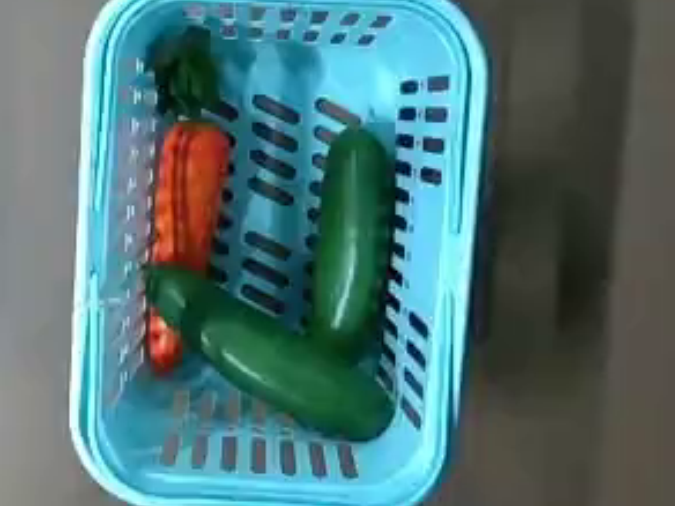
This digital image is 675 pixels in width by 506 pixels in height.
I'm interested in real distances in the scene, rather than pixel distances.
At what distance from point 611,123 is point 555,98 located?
41mm

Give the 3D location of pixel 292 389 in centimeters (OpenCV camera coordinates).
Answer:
(-2.7, 7.9, 52.5)

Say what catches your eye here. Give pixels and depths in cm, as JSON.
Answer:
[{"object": "shopping basket", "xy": [433, 299], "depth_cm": 48.7}, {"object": "red carrot-like vegetable", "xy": [188, 216], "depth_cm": 55.4}]

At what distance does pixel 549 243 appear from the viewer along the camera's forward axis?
620 millimetres

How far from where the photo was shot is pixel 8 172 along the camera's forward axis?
57.7 cm

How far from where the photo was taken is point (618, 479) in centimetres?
65.0

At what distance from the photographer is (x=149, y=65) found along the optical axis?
51.9 centimetres

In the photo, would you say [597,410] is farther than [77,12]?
Yes

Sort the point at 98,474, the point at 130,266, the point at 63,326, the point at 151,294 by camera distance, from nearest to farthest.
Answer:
the point at 98,474, the point at 130,266, the point at 151,294, the point at 63,326

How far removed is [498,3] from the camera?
1.941 feet

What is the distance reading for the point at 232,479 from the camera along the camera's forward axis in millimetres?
473

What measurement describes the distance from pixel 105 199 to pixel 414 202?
0.181 metres

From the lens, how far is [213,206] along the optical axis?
56.1 centimetres

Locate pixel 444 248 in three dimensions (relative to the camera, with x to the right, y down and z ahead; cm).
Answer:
(5.4, -0.3, 46.9)

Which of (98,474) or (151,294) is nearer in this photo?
(98,474)

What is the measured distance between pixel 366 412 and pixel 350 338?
5.7 cm

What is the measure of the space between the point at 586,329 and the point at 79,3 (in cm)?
40.4

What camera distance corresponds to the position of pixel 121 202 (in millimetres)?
479
